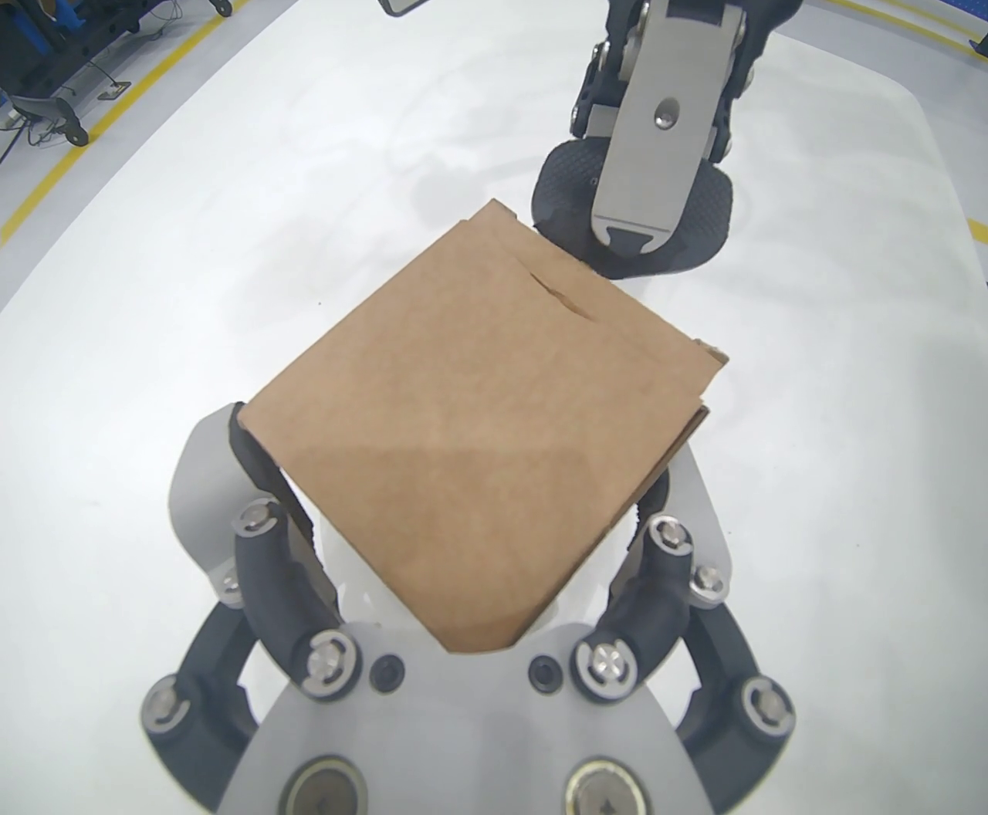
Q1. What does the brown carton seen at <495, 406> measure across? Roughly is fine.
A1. 0.09 m

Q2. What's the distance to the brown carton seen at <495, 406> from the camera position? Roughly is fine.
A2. 0.09 m

